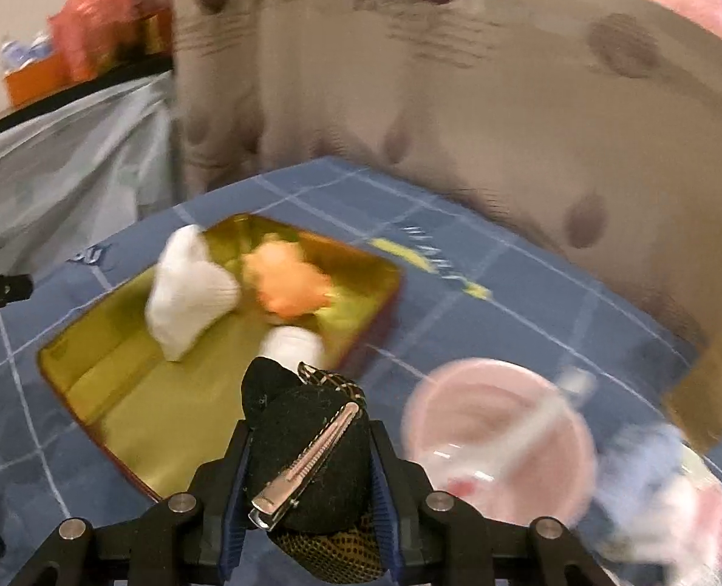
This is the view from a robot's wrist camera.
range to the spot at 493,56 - 31 cm
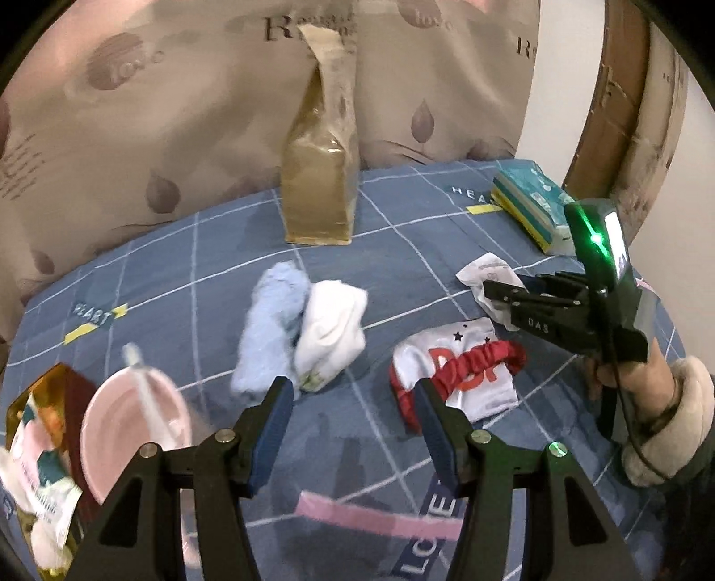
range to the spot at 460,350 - 20 cm
